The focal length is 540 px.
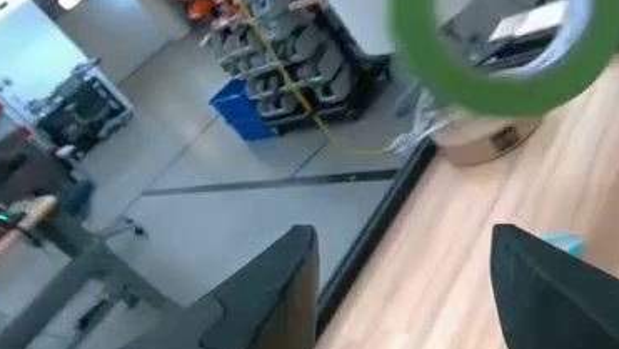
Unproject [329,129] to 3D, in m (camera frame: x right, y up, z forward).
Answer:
(0.144, 0.312, 3.731)

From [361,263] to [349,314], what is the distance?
0.230 feet

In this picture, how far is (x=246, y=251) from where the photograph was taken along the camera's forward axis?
3.107 metres

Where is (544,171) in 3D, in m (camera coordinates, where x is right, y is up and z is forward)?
(0.240, 0.003, 0.530)

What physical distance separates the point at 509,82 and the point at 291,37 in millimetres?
3172

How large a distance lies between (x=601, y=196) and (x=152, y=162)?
16.062 ft

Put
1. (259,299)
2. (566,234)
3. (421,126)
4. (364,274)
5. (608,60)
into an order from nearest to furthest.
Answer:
(259,299) → (608,60) → (566,234) → (364,274) → (421,126)

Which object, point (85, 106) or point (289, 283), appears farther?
point (85, 106)

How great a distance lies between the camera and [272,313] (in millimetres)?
70

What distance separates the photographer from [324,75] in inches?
135.33

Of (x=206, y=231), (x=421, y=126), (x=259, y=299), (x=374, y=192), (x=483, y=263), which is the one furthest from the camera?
(x=206, y=231)

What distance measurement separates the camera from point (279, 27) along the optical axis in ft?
10.644

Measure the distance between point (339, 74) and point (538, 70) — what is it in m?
3.311

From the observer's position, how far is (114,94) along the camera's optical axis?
5027 millimetres

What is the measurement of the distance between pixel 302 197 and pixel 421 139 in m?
2.489

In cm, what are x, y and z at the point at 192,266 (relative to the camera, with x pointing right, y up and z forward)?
(-70.8, -56.1, 341.1)

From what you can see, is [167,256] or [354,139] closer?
[354,139]

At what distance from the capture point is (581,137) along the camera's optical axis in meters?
0.531

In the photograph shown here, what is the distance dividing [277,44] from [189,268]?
149.5cm

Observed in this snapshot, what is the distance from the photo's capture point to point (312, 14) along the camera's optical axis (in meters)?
3.350

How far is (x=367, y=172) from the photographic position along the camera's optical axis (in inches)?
113.43

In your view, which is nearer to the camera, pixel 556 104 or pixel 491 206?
pixel 556 104

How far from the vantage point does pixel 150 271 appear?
147.60 inches
